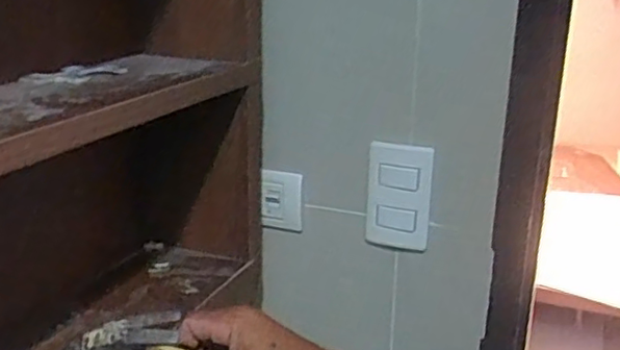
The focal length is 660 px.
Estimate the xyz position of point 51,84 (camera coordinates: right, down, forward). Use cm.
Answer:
(-20.0, -7.0, 51.1)

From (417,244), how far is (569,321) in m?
1.685

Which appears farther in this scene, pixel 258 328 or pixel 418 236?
pixel 418 236

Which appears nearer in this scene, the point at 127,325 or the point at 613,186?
the point at 127,325

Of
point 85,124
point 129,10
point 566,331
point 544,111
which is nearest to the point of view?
point 85,124

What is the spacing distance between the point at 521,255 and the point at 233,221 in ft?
1.037

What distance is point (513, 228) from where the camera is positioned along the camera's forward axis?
0.721 meters

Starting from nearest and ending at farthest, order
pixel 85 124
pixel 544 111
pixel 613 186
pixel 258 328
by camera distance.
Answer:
pixel 85 124 < pixel 258 328 < pixel 544 111 < pixel 613 186

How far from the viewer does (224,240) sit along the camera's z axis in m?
0.693

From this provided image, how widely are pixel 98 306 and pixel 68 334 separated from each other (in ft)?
0.166

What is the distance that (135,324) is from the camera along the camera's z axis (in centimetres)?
46.4

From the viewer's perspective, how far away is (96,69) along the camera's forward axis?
55.8cm

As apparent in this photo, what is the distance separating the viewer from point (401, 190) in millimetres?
682

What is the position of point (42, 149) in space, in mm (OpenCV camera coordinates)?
(-161, -15, 397)

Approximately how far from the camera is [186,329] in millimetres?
537

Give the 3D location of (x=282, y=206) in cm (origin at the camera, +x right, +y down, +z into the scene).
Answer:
(-3.1, 3.6, 74.6)

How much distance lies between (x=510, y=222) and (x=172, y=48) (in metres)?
0.401

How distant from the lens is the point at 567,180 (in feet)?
8.519

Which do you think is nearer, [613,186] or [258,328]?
[258,328]

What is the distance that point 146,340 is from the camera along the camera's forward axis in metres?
0.463

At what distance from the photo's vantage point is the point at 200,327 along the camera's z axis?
53.2 centimetres

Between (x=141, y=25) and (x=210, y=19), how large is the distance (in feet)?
0.211

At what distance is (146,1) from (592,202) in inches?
92.16
